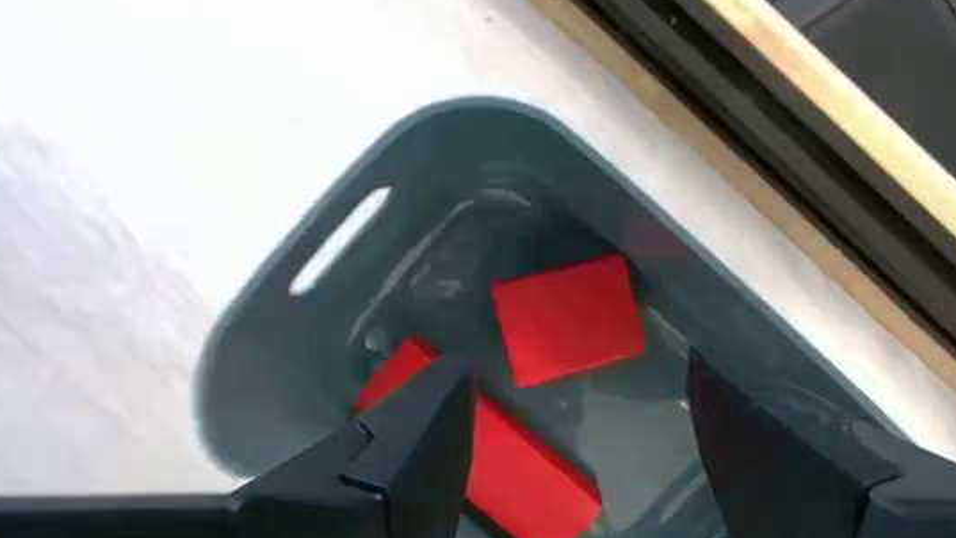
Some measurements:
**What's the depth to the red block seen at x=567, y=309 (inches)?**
About 6.4 in.

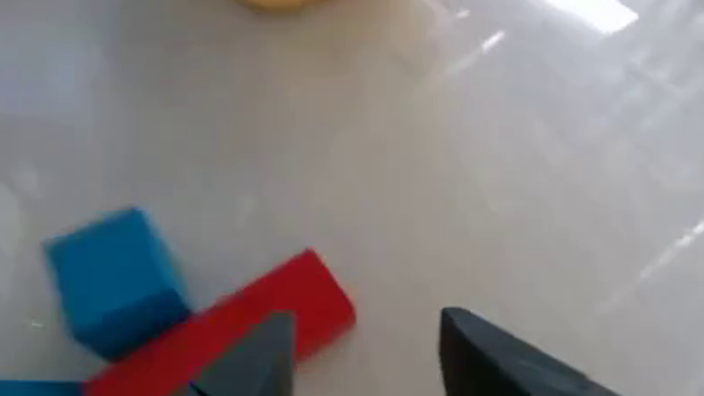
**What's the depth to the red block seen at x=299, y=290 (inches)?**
About 6.3 in.

